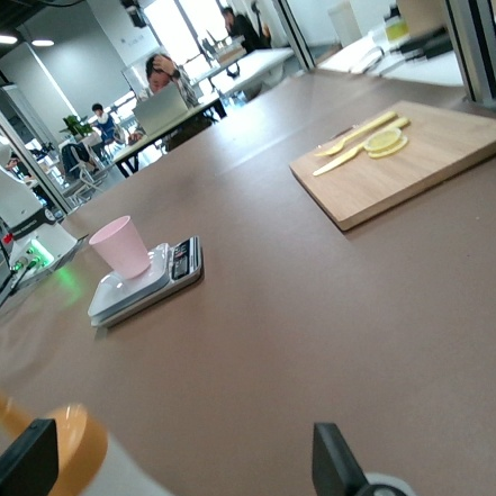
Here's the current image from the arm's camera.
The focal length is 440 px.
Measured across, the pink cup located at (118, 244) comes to 6.5 centimetres.
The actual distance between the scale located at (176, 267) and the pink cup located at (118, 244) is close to 9.7 centimetres.
